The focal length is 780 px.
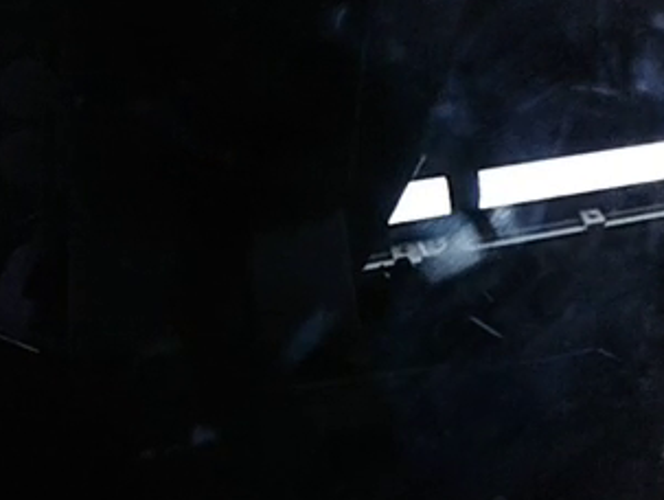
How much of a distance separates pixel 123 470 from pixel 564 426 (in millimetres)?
32

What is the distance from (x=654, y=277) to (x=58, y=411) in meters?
0.043

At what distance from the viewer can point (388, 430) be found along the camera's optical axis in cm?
5.3

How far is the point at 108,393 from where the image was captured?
1.98 inches

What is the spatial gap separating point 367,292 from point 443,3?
0.019 metres

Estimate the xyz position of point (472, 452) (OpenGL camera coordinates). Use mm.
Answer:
(10, -14, -54)

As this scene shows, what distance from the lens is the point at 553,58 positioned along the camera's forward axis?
4.8cm

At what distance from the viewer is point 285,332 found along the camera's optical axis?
0.165 ft

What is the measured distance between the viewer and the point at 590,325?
0.052 m

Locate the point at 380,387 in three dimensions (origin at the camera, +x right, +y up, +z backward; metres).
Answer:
(0.003, -0.009, -0.052)

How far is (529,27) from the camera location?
0.154 ft

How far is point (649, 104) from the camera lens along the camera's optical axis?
0.049 metres

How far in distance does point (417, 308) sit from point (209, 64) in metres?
0.021

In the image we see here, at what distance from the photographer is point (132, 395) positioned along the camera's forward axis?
50 millimetres

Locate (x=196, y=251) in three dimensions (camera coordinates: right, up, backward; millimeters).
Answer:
(-9, 0, -49)

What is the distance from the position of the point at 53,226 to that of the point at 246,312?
14 millimetres

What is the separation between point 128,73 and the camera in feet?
0.150
